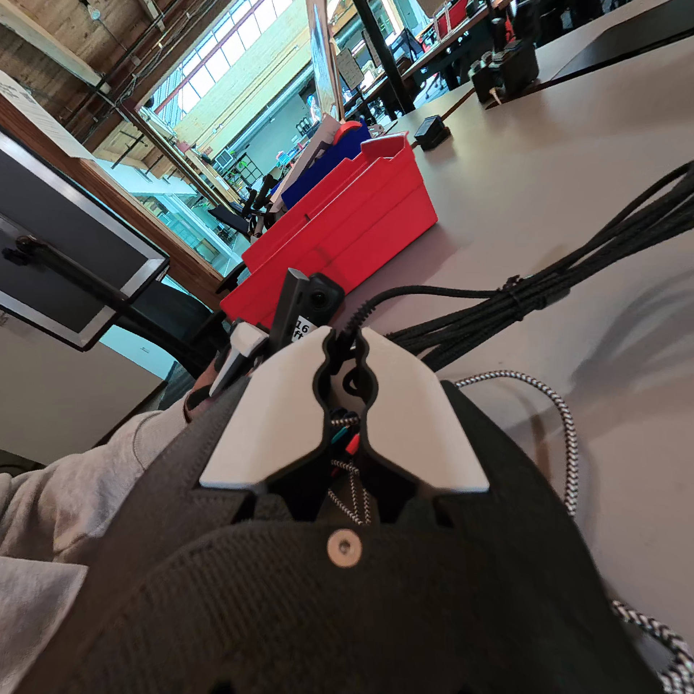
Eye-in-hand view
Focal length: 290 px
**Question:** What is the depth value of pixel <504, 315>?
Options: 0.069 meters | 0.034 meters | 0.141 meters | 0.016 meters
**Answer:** 0.141 meters

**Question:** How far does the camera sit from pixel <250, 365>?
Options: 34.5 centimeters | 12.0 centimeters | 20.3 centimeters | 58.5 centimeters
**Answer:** 20.3 centimeters

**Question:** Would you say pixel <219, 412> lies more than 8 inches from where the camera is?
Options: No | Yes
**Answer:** No

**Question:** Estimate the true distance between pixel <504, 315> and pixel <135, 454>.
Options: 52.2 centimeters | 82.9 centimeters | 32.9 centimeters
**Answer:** 32.9 centimeters

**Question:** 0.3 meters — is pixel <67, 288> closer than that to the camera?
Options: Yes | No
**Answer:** No

